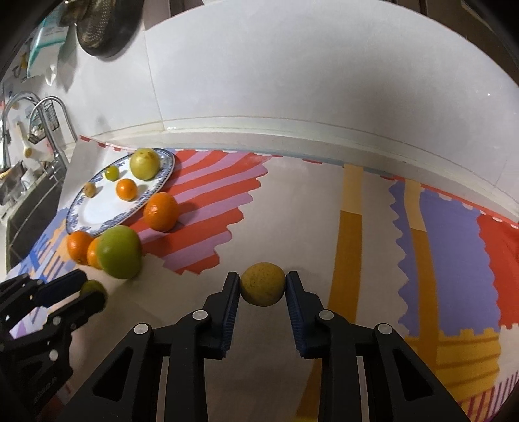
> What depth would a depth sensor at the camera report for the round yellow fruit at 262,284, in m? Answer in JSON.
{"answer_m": 0.104}
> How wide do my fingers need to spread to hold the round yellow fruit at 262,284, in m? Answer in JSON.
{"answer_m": 0.025}
